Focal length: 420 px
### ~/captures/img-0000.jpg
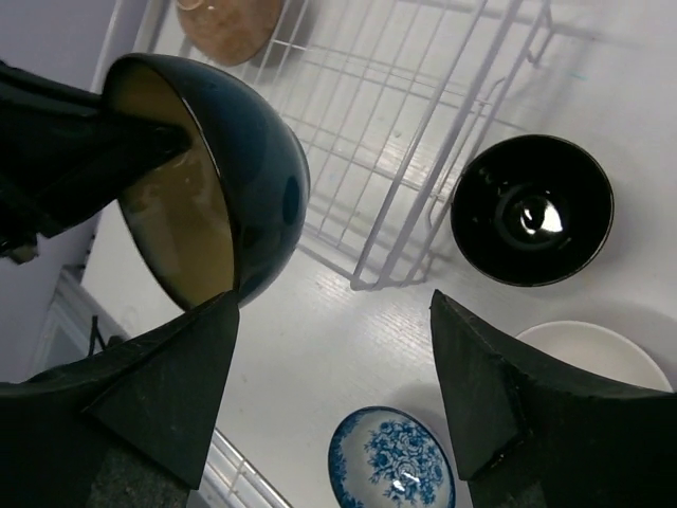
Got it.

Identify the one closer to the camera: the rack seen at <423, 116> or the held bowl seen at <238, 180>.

the held bowl

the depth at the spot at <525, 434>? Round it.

approximately 7 centimetres

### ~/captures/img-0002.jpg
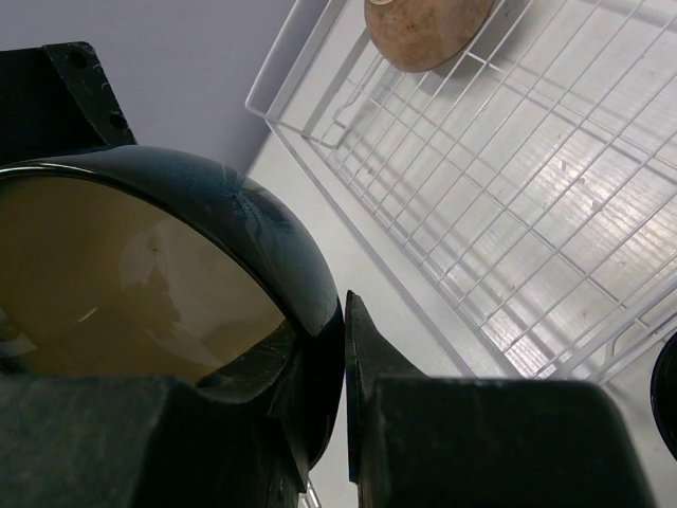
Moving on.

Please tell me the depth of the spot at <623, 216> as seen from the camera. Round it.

approximately 31 centimetres

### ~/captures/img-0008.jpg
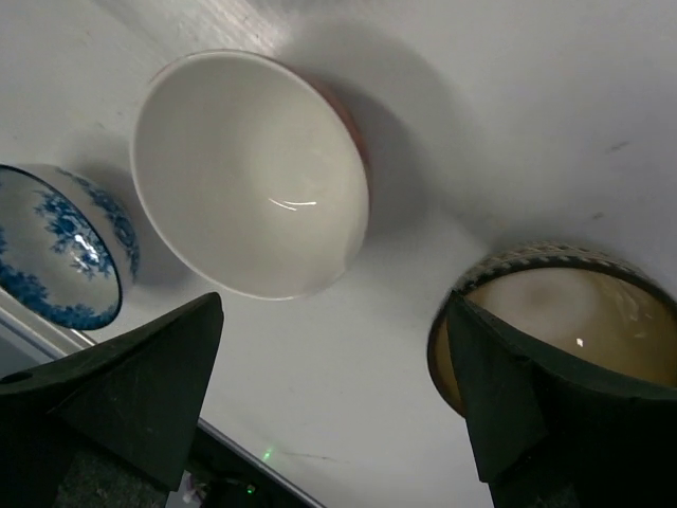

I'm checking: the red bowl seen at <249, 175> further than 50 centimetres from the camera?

no

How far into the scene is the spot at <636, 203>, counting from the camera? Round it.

approximately 20 centimetres

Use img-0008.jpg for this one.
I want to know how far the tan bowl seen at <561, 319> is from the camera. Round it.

approximately 22 centimetres

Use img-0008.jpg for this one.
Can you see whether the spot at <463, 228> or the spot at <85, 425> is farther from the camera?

the spot at <463, 228>

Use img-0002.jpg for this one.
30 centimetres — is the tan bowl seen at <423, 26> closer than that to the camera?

no

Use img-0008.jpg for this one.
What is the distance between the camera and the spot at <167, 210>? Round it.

approximately 21 centimetres

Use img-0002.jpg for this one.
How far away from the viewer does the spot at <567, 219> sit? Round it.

approximately 33 centimetres

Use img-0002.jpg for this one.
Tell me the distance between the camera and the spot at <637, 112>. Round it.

approximately 31 centimetres

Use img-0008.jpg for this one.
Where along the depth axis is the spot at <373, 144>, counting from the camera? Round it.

approximately 22 centimetres

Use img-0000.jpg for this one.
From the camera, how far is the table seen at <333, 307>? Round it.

approximately 46 centimetres

